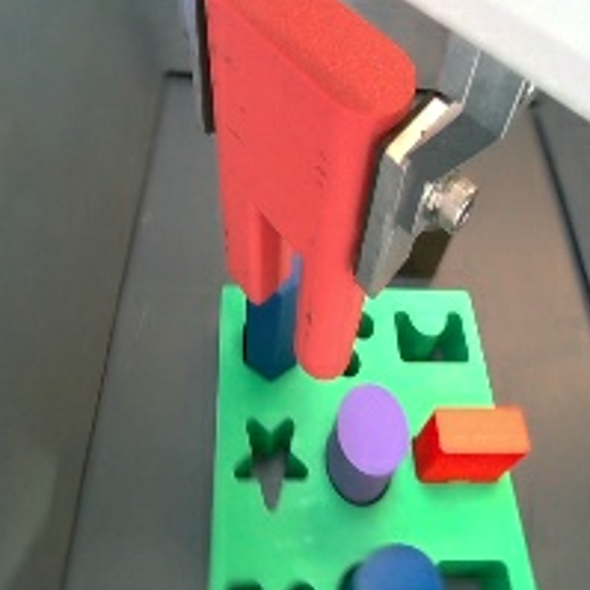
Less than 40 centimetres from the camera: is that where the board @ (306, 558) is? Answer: Yes.
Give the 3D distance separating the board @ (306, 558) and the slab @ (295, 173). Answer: 25.8 centimetres.
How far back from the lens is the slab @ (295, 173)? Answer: 14.0 centimetres.
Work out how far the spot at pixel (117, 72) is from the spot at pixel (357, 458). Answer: 42.4 centimetres.
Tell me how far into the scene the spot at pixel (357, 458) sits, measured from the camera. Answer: 31.7 centimetres.
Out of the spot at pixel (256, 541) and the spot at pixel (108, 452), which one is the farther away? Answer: The spot at pixel (108, 452).
